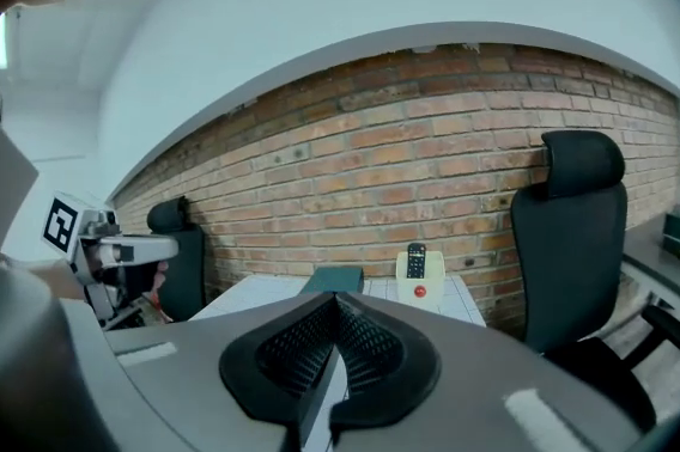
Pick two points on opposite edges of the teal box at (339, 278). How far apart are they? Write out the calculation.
Physical size ≈ 15.9 cm
Edges: (307, 280), (363, 278)
Apparent size = √((363 − 307)² + (280 − 278)²) = 56 px
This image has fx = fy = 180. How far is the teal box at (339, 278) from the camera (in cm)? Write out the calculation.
Depth = focal length × physical size / apparent size = 180 × 15.9 / 56 = 51.1 cm
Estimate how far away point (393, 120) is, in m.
0.46
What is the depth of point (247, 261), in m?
0.72
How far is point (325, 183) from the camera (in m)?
0.56
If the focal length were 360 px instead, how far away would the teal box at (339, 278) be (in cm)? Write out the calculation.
Depth = focal length × physical size / apparent size = 360 × 15.9 / 56 = 102.2 cm
